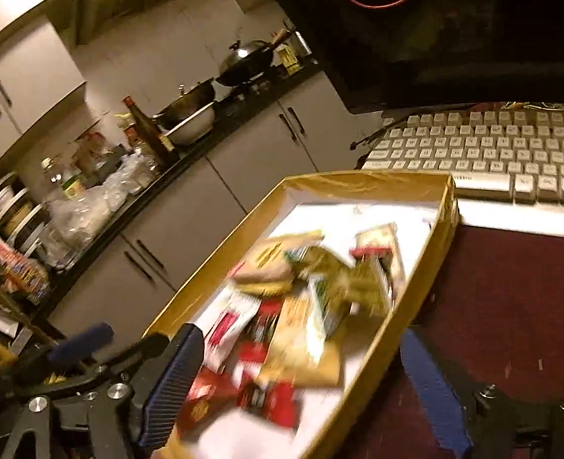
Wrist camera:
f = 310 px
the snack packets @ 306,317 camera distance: 223mm
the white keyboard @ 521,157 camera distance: 230mm
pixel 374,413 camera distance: 171mm
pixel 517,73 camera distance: 240mm
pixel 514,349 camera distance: 148mm
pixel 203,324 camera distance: 323mm
